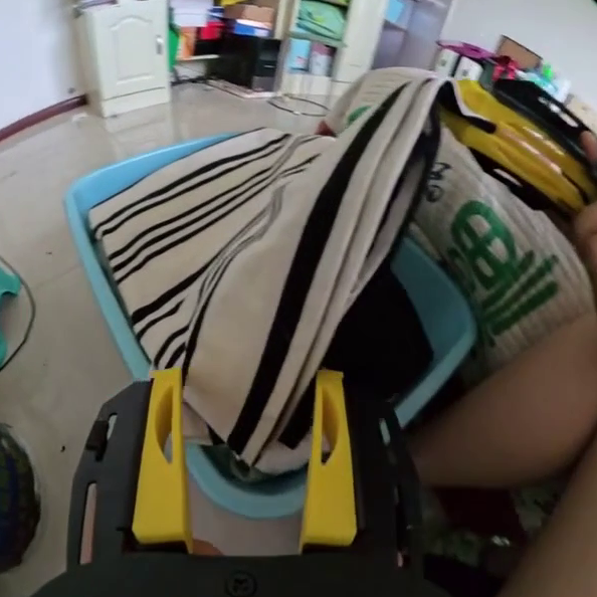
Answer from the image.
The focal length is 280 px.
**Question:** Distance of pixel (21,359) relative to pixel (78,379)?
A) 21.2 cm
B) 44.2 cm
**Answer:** A

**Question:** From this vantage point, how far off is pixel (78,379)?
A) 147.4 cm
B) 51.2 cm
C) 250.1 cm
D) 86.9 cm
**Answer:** B

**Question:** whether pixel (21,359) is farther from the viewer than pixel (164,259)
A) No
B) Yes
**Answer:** B

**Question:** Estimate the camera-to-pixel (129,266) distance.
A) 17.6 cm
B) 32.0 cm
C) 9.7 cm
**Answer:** B

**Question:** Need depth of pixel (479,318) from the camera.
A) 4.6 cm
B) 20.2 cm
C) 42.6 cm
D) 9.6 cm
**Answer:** C

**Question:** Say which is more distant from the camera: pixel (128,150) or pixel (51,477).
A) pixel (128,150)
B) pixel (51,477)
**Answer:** A

